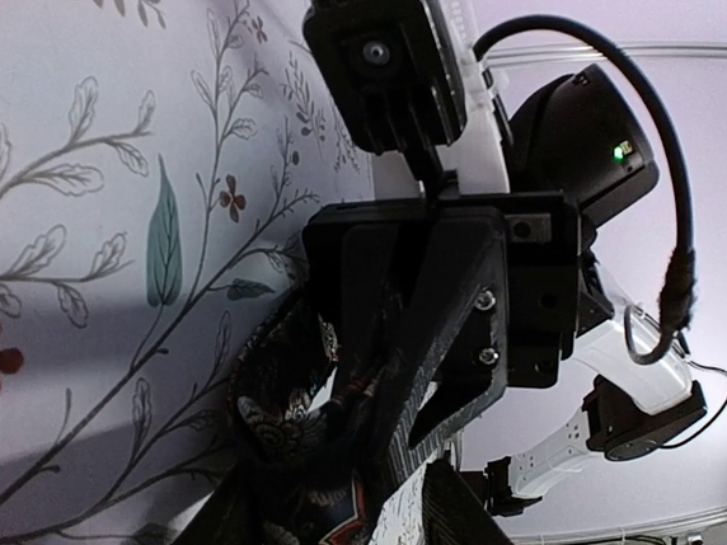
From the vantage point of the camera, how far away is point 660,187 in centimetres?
72.6

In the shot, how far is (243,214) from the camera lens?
131 millimetres

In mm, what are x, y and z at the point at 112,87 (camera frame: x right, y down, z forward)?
(-54, -40, 77)

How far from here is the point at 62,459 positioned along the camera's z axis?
59mm

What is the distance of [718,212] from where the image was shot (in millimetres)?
687

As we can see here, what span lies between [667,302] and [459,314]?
0.057 meters

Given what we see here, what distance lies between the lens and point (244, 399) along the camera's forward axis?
3.75 inches

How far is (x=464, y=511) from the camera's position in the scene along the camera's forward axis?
0.071 metres

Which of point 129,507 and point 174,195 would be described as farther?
point 174,195

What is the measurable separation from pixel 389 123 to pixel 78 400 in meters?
0.105

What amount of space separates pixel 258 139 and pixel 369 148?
4.3 cm

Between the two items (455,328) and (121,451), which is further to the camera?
(455,328)

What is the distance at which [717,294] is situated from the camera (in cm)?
68.4

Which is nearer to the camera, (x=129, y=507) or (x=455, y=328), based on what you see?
(x=129, y=507)

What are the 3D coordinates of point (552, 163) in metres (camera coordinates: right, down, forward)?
(0.087, -0.049, 0.182)

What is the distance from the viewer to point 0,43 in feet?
0.158

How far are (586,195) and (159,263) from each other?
0.184 m

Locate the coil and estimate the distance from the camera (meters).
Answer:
(284, 431), 0.085 meters
